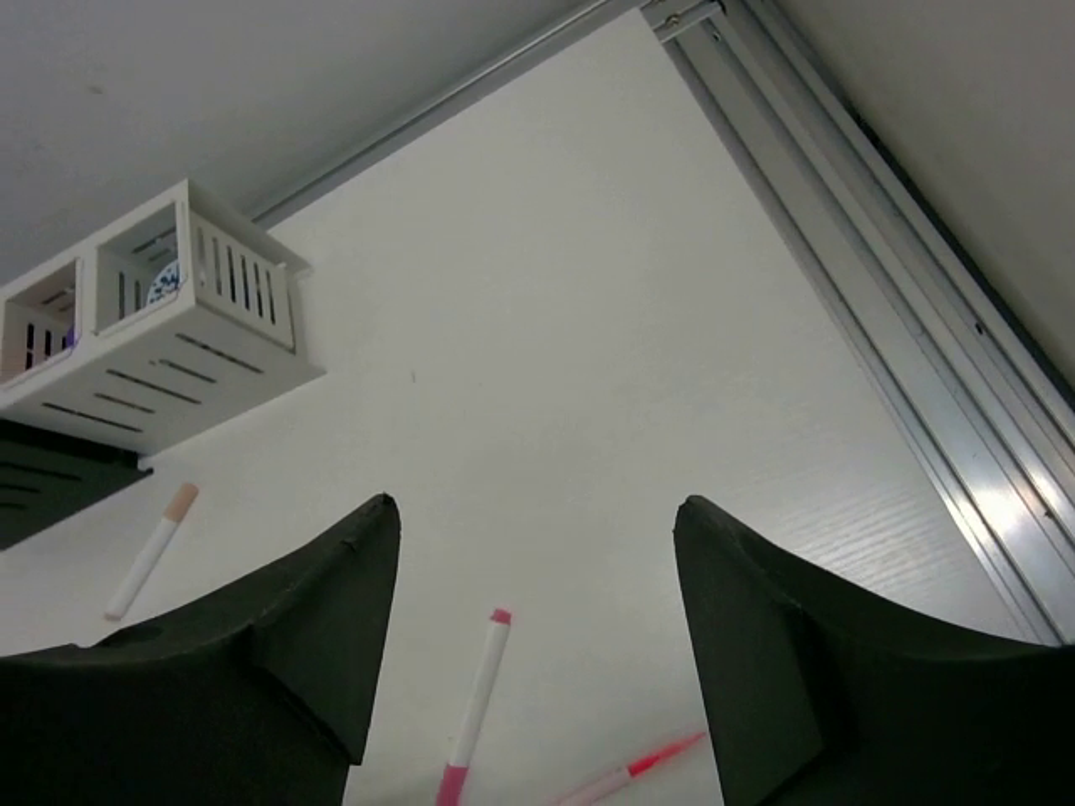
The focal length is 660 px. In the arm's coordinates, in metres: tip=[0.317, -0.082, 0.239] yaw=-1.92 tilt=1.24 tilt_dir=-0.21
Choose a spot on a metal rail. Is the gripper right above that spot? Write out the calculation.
Metal rail: at (874, 284)
Spot straight below the gripper: (710, 596)
Offset right in the image ≈ 0.115 m
Offset up in the image ≈ 0.179 m
Image right, in the arm's axes = (cos(yaw), sin(yaw)) = (cos(-1.92), sin(-1.92)) = (-0.342, -0.940)
Image up, in the arm's axes = (-sin(yaw), cos(yaw)) = (0.940, -0.342)
Move = offset right × image right + offset up × image up = 0.115 × (-0.342, -0.940) + 0.179 × (0.940, -0.342) = (0.129, -0.169) m
Target = tip + move = (0.317, -0.082) + (0.129, -0.169) = (0.446, -0.251) m
Distance to move = √(0.129² + (-0.169)²) = 0.213 m
Lined up (within 0.02 m)? 0.213 ≥ 0.02, so no
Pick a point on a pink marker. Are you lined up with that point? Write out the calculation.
Pink marker: at (476, 706)
Spot straight below the gripper: (710, 596)
Offset right in the image ≈ -0.144 m
Offset up in the image ≈ -0.058 m
Image right, in the arm's axes = (cos(yaw), sin(yaw)) = (cos(-1.92), sin(-1.92)) = (-0.342, -0.940)
Image up, in the arm's axes = (-sin(yaw), cos(yaw)) = (0.940, -0.342)
Move = offset right × image right + offset up × image up = -0.144 × (-0.342, -0.940) + (-0.058) × (0.940, -0.342) = (-0.005, 0.155) m
Target = tip + move = (0.317, -0.082) + (-0.005, 0.155) = (0.312, 0.073) m
Distance to move = √((-0.005)² + 0.155²) = 0.155 m
Lined up (within 0.02 m)? 0.155 ≥ 0.02, so no
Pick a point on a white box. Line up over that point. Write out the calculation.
White box: at (160, 346)
Spot straight below the gripper: (710, 596)
Offset right in the image ≈ -0.328 m
Offset up in the image ≈ 0.165 m
Image right, in the arm's axes = (cos(yaw), sin(yaw)) = (cos(-1.92), sin(-1.92)) = (-0.342, -0.940)
Image up, in the arm's axes = (-sin(yaw), cos(yaw)) = (0.940, -0.342)
Move = offset right × image right + offset up × image up = -0.328 × (-0.342, -0.940) + 0.165 × (0.940, -0.342) = (0.267, 0.252) m
Target = tip + move = (0.317, -0.082) + (0.267, 0.252) = (0.584, 0.170) m
Distance to move = √(0.267² + 0.252²) = 0.367 m
Lined up already (within 0.02 m)? 0.367 ≥ 0.02, so no
